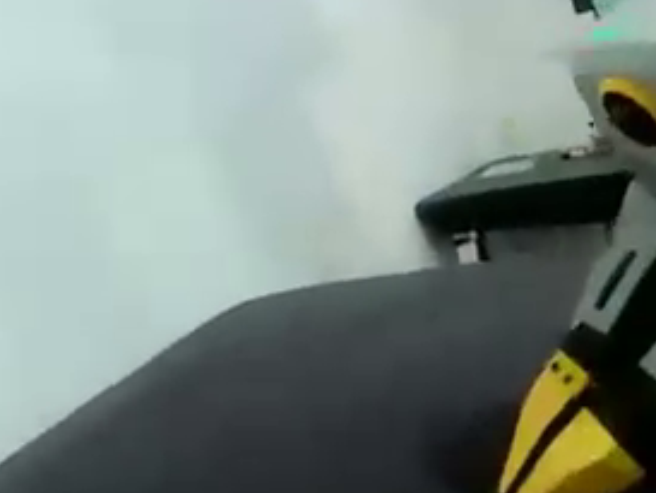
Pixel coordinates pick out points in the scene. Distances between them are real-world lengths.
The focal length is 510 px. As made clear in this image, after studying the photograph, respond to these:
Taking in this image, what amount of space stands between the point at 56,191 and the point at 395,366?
36.5cm

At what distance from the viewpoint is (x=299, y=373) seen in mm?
361

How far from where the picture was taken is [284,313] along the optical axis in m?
0.548

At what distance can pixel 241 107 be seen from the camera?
2.440 ft

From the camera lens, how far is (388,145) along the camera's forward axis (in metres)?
1.180

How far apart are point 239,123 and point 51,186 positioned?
33.3 centimetres

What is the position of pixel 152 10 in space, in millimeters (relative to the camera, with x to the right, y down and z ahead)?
(-224, -336, 618)

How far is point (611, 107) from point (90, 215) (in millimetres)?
480

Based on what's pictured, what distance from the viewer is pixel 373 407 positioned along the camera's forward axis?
0.281 m

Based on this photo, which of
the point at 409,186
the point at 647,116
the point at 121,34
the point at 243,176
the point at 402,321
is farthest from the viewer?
the point at 409,186

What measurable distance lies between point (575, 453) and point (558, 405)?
0.076ft

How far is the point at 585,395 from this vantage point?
0.156 m

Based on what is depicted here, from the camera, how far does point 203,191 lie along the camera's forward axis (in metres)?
0.640

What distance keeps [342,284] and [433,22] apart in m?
1.568

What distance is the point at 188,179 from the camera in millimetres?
622

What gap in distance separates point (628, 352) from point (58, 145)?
1.673 feet

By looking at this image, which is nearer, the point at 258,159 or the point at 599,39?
the point at 599,39

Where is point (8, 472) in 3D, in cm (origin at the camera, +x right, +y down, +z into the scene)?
(-25.6, 16.8, 31.7)

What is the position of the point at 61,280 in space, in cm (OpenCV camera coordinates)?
(-25.4, 2.2, 44.2)

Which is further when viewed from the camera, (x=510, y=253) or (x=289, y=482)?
(x=510, y=253)

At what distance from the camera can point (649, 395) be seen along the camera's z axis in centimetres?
12.8

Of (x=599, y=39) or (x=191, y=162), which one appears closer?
(x=599, y=39)

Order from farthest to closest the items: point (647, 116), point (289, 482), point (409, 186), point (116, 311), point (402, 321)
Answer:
point (409, 186) → point (116, 311) → point (402, 321) → point (289, 482) → point (647, 116)
